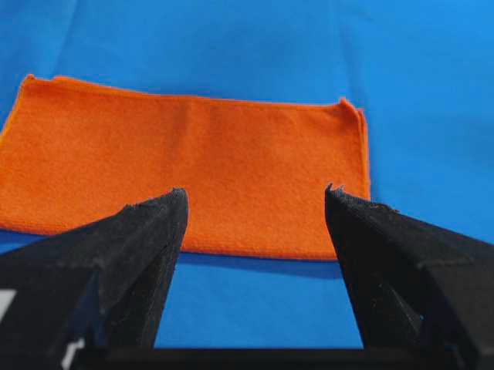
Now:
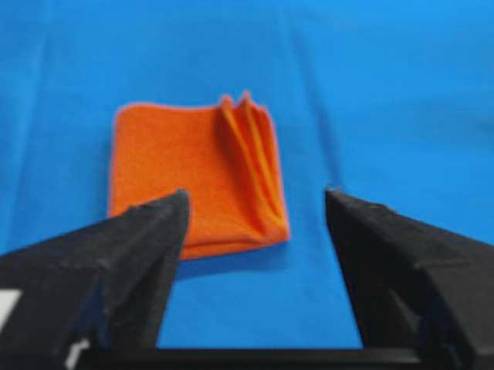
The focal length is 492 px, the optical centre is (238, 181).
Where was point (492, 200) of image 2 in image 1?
out of view
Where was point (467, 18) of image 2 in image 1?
out of view
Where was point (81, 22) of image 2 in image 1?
out of view
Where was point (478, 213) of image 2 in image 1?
out of view
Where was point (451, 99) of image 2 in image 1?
out of view
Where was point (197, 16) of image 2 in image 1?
out of view
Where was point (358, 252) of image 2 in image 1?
on the gripper
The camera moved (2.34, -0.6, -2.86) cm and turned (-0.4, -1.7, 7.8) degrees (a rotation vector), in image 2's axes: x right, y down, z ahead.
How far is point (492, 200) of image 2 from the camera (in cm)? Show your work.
Match in image 1: out of view, so can't triangulate
Estimated depth ≈ 40.3 cm
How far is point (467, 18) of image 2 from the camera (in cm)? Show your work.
Match in image 1: out of view, so can't triangulate
Estimated depth ≈ 54.3 cm
